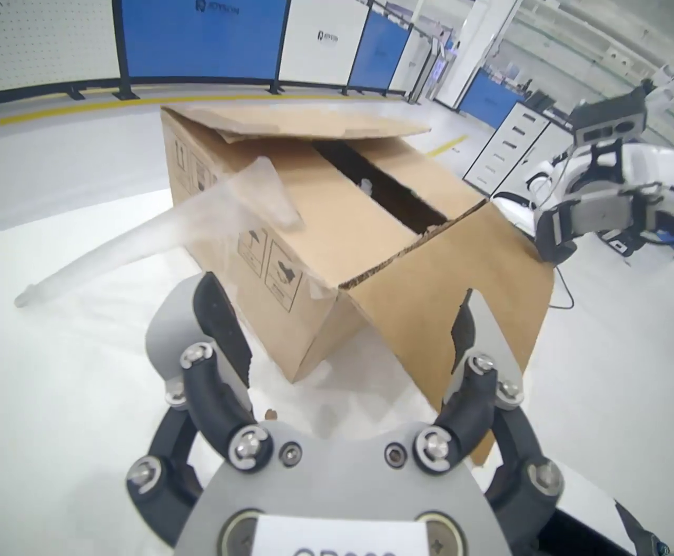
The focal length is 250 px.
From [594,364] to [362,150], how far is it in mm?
2053

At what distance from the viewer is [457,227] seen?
24.5 cm

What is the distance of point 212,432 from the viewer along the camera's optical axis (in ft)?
0.198

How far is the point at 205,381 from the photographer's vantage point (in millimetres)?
69

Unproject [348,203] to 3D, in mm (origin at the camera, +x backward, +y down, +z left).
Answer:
(-211, -63, -5)

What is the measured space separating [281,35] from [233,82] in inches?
26.99

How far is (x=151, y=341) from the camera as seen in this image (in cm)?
7.5

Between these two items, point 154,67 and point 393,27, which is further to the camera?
point 393,27

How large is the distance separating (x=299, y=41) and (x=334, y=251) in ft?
11.075

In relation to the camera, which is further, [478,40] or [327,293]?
[478,40]

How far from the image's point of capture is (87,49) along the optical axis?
132.1 centimetres

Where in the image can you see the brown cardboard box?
(337,231)

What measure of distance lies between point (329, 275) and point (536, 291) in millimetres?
230

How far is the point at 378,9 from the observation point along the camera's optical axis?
301.7cm

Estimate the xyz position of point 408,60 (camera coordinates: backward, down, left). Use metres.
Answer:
(-4.418, -3.987, -1.196)

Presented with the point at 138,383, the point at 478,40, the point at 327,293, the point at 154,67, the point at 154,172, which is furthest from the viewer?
the point at 478,40

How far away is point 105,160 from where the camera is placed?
1.178 meters

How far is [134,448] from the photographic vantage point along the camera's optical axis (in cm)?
18.6
